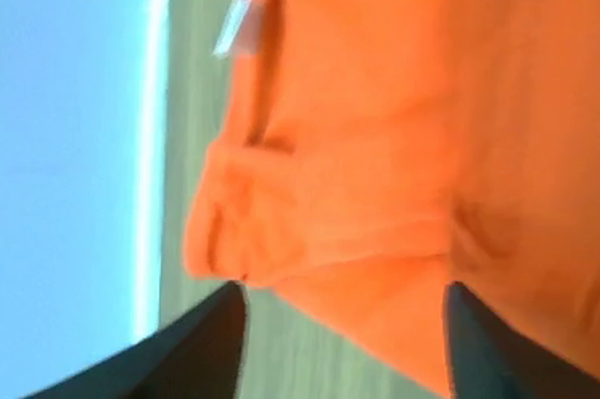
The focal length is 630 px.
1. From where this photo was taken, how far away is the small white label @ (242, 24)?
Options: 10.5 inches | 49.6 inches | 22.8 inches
10.5 inches
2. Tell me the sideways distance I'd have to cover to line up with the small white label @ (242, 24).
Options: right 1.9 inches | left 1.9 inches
left 1.9 inches
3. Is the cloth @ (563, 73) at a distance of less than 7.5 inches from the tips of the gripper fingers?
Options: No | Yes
Yes
